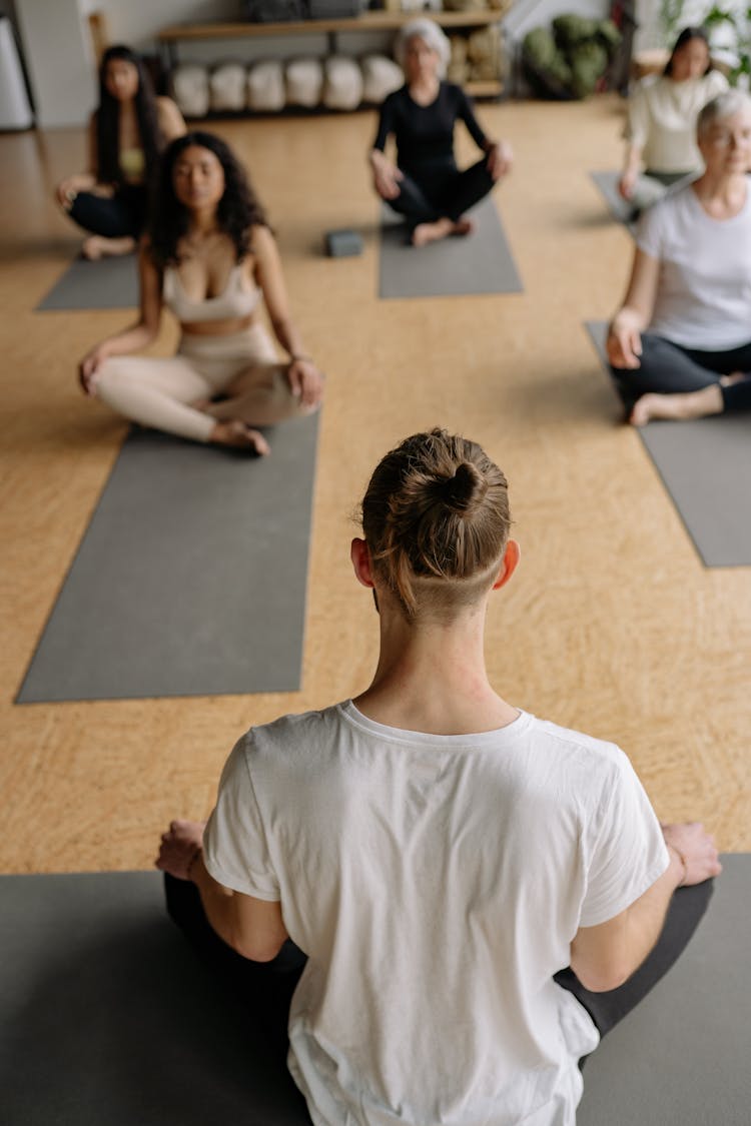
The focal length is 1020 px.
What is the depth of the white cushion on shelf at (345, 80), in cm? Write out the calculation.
Endpoints: (343, 56), (343, 111)
Physical size ≈ 39.0 cm
Apparent size = 111 - 56 = 55 px
Distance from the camera = focal length * physical size / apparent size = 1020 * 39.0 / 55 = 723.3 cm
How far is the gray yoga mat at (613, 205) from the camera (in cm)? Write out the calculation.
Endpoints: (599, 170), (632, 232)
Physical size ≈ 36.6 cm
Apparent size = sqrt((632 - 599)^2 + (232 - 170)^2) = 70 px
Distance from the camera = focal length * physical size / apparent size = 1020 * 36.6 / 70 = 533.3 cm
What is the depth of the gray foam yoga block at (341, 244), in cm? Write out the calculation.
Endpoints: (323, 244), (364, 244)
Physical size ≈ 19.0 cm
Apparent size = 364 - 323 = 41 px
Distance from the camera = focal length * physical size / apparent size = 1020 * 19.0 / 41 = 472.7 cm
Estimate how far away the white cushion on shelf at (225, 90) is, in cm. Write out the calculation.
Endpoints: (227, 63), (227, 112)
Physical size ≈ 34.7 cm
Apparent size = 112 - 63 = 49 px
Distance from the camera = focal length * physical size / apparent size = 1020 * 34.7 / 49 = 722.3 cm
